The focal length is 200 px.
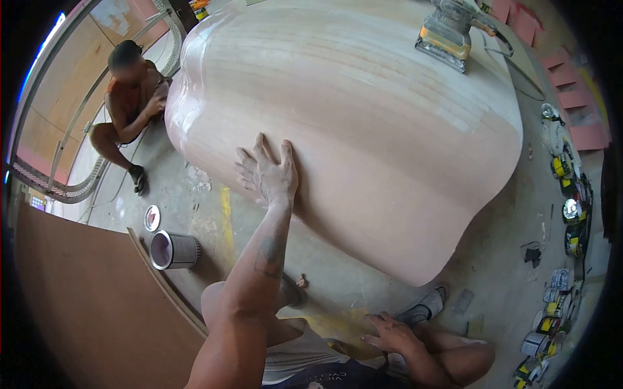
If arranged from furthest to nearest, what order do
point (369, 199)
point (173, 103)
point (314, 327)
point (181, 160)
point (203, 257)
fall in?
point (181, 160)
point (203, 257)
point (314, 327)
point (173, 103)
point (369, 199)

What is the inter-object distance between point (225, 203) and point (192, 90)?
512mm

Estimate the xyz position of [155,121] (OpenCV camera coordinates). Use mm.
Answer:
(-1155, -514, 1051)

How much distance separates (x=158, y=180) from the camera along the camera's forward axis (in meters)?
0.904

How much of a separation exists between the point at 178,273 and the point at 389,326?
36.17 inches

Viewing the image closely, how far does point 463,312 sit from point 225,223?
1.147 meters

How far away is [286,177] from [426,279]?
0.387 m

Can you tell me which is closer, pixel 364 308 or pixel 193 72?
pixel 193 72

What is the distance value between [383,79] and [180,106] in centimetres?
60.3

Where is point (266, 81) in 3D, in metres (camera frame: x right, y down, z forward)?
(-0.096, -0.230, 0.361)

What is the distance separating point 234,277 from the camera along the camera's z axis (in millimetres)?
260

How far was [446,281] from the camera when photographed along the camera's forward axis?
68.3cm

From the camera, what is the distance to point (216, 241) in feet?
2.566

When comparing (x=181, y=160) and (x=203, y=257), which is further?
(x=181, y=160)

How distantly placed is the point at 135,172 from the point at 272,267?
1.193 meters

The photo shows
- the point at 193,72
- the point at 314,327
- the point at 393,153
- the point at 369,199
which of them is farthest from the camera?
the point at 314,327

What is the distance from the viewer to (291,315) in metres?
0.684

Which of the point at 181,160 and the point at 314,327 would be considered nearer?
the point at 314,327

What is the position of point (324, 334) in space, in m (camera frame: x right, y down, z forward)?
(0.046, 0.564, 0.636)

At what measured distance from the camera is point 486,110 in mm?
215

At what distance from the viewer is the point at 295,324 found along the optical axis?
1.342 feet

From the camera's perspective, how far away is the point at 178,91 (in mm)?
522

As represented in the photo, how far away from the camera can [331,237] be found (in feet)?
1.412
